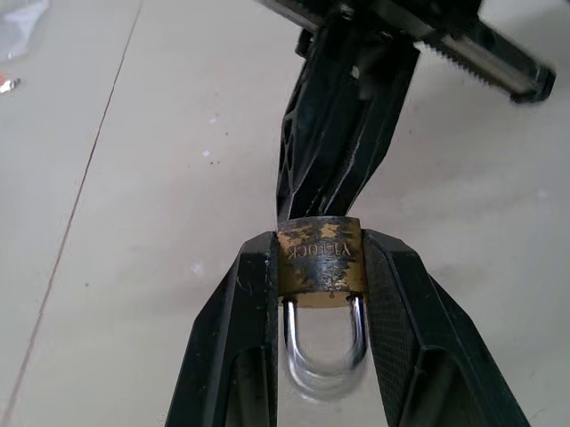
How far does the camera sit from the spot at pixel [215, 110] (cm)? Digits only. 27.0
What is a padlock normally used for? It is used to fasten things such as doors, gates or lockers so they can't be opened without a key or code.
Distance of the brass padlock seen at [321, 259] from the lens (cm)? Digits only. 9.2
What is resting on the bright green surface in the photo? Nothing; the surface is pale, off-white.
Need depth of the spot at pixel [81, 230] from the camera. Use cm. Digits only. 23.4
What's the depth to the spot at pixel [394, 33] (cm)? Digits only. 10.5
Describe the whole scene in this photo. Black gripper fingers hold a worn, gold-coloured padlock with its silver shackle pointing toward the bottom of the picture. Behind it is a pale, off-white surface with a thin dark line running down the left side. More black mechanical parts, including a toothed bar, appear blurred near the top.
